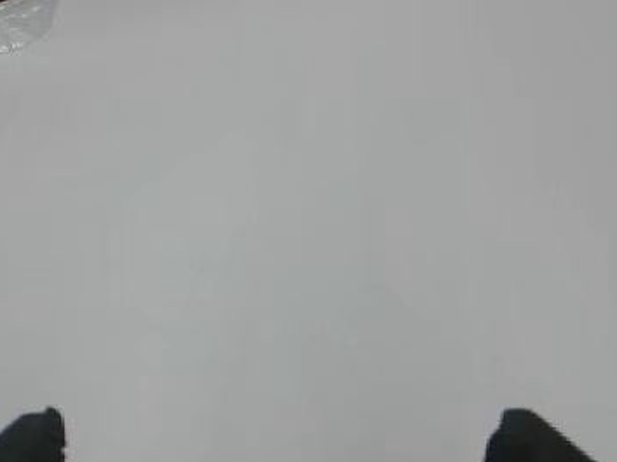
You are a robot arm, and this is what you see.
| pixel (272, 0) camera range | 56 cm |
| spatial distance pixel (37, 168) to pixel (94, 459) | 17 cm |
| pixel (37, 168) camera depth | 45 cm |
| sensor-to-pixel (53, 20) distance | 53 cm |
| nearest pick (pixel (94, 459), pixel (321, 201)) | pixel (94, 459) |
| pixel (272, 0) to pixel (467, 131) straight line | 16 cm |
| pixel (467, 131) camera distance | 48 cm |
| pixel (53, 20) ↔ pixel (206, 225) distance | 20 cm |
